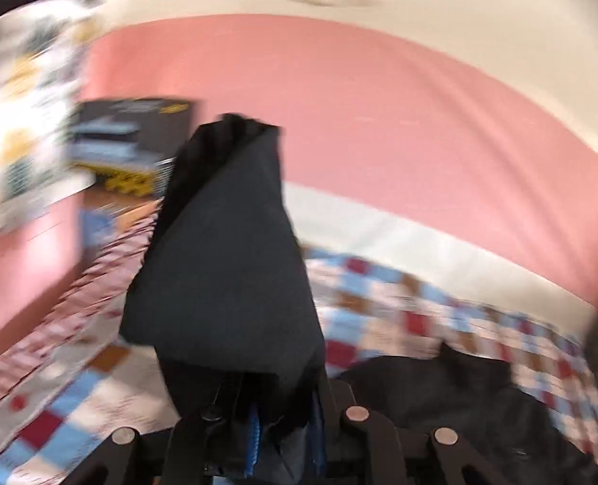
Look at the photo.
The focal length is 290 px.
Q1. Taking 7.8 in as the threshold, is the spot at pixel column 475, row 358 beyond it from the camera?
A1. Yep

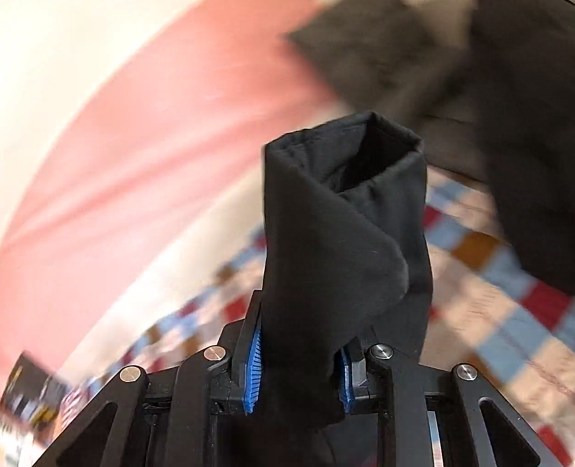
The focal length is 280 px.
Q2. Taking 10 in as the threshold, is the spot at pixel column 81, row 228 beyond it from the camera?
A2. Yep

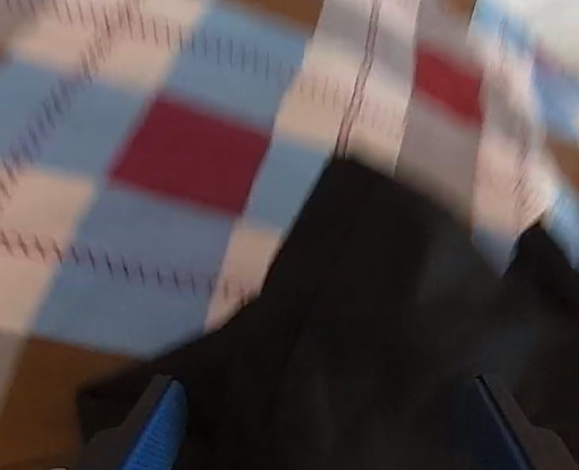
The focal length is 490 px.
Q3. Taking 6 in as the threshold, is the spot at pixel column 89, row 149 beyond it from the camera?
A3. Yep

